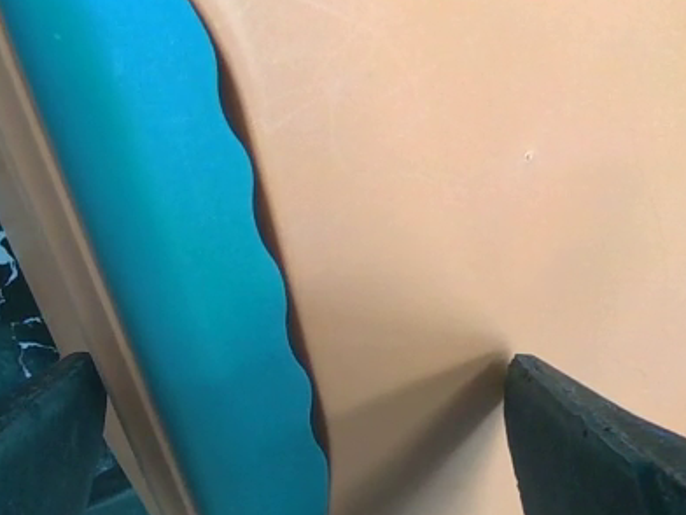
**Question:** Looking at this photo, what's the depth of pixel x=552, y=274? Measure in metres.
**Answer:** about 0.148 metres

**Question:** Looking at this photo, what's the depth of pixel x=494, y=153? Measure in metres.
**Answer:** about 0.131 metres

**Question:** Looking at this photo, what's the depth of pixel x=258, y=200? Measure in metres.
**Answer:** about 0.106 metres

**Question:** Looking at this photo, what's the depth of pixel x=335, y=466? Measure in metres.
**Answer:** about 0.128 metres

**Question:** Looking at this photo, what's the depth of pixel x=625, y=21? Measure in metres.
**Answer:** about 0.141 metres

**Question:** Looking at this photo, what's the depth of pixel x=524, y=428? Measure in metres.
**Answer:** about 0.133 metres

